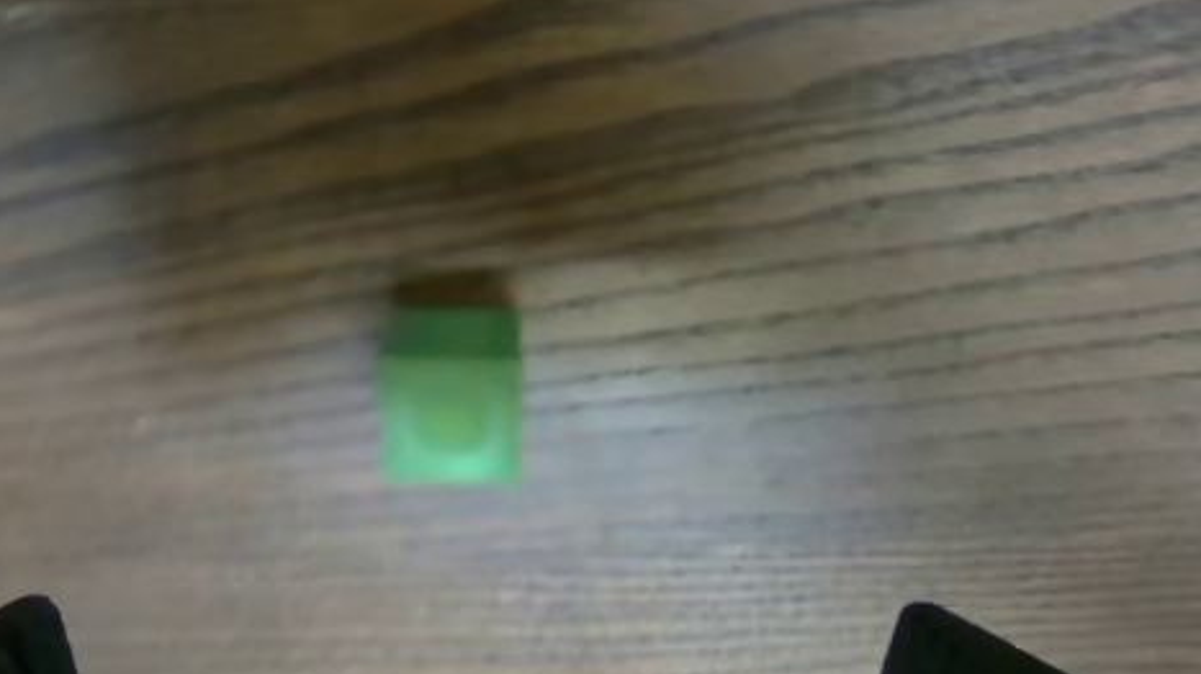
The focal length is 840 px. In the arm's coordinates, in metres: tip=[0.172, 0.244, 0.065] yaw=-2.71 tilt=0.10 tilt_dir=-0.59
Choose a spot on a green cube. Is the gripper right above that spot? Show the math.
Green cube: pixel (451, 397)
Where the gripper would land: (500, 421)
Gap right in the image: about -0.008 m
Gap up in the image: about 0.004 m
Image right, in the arm's axes = (cos(yaw), sin(yaw)) = (cos(-2.71), sin(-2.71)) = (-0.908, -0.418)
Image up, in the arm's axes = (-sin(yaw), cos(yaw)) = (0.418, -0.908)
Move = gap right * image right + gap up * image up = -0.008 * (-0.908, -0.418) + 0.004 * (0.418, -0.908) = (0.009, 0.000) m
Goal = tip + move = (0.172, 0.244) + (0.009, 0.000) = (0.181, 0.244) m
Distance to move = sqrt(0.009^2 + 0.000^2) = 0.009 m
Lined up (within 0.02 m)? 0.009 < 0.02, so yes
